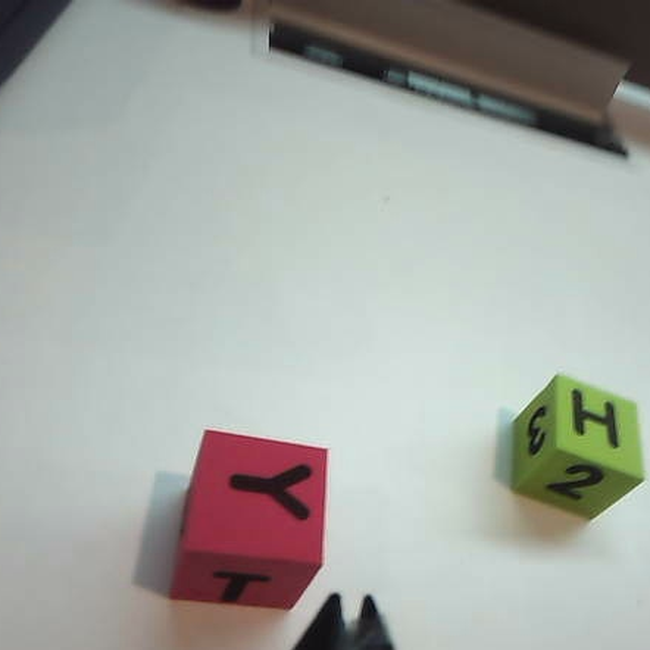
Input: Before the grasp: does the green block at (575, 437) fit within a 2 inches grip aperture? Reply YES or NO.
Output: NO
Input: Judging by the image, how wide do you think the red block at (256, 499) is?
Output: 2.0 inches
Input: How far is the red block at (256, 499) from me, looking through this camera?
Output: 9.9 inches
